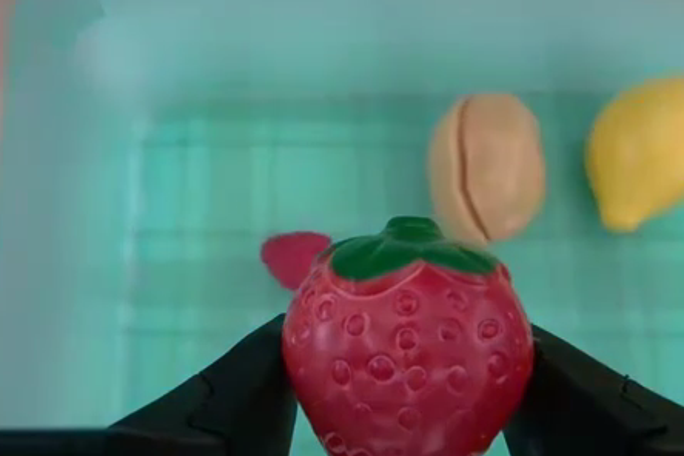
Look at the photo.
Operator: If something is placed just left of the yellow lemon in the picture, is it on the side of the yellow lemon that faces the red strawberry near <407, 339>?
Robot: yes
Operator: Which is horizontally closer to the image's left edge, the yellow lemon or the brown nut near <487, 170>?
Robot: the brown nut
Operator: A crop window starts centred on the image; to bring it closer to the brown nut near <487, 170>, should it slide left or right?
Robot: right
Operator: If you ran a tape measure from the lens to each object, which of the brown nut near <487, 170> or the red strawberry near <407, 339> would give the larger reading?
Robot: the brown nut
